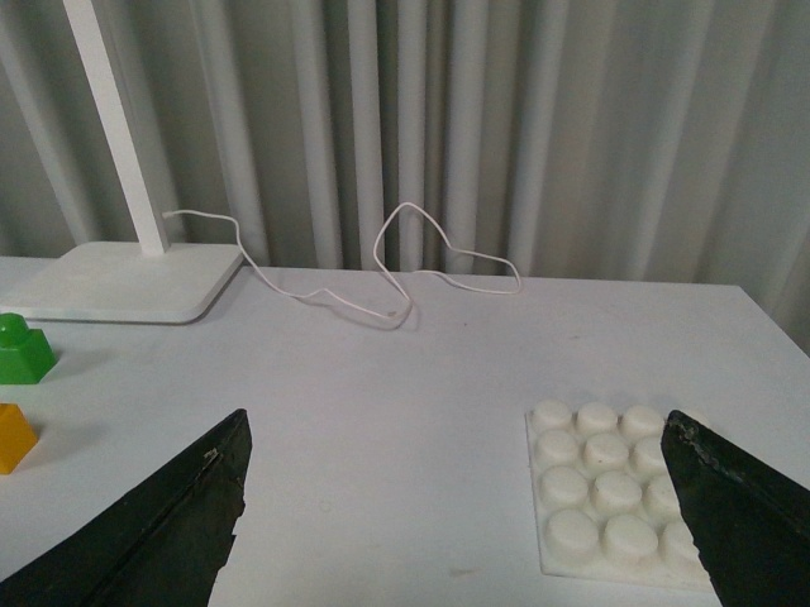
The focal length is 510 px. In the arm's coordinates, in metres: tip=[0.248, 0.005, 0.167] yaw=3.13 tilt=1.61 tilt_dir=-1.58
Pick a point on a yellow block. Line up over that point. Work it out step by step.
Yellow block: pixel (18, 436)
Spot straight below the gripper: below the picture
Offset right in the picture ≈ -0.284 m
Offset up in the picture ≈ 0.190 m
Picture right, in the arm's axes = (cos(yaw), sin(yaw)) = (cos(3.13), sin(3.13)) = (-1.000, 0.012)
Picture up, in the arm's axes = (-sin(yaw), cos(yaw)) = (-0.012, -1.000)
Move = offset right × picture right + offset up × picture up = -0.284 × (-1.000, 0.012) + 0.190 × (-0.012, -1.000) = (0.282, -0.193) m
Target = tip + move = (0.248, 0.005) + (0.282, -0.193) = (0.530, -0.188) m
Distance to move = √(0.282² + (-0.193)²) = 0.342 m
Lined up before moving (within 0.02 m)? 0.342 ≥ 0.02, so no
